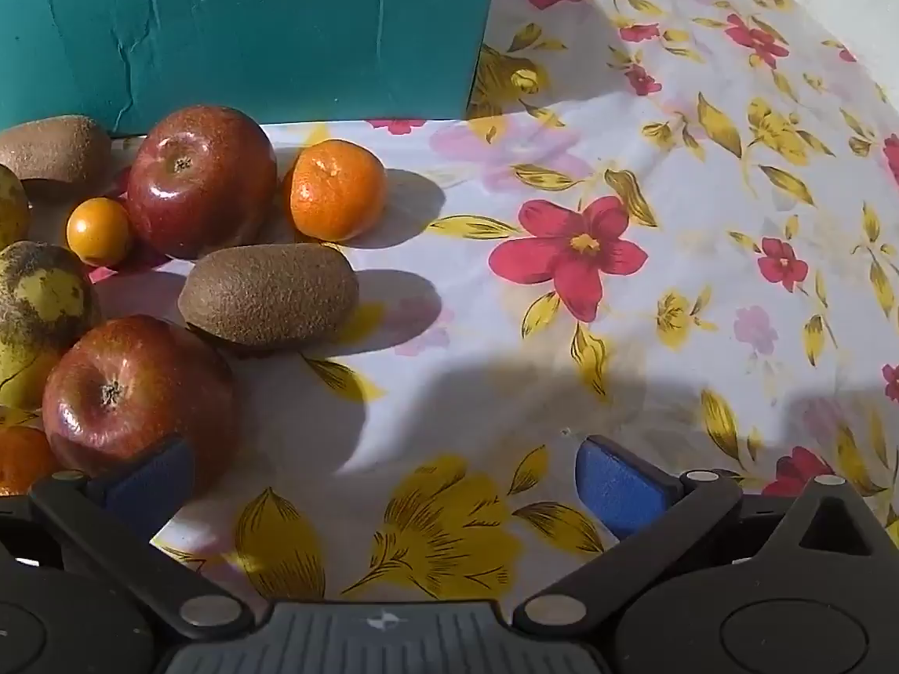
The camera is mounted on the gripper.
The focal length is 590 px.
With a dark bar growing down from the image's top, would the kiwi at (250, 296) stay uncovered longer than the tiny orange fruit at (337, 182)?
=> Yes.
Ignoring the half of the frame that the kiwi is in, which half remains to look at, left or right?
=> Right.
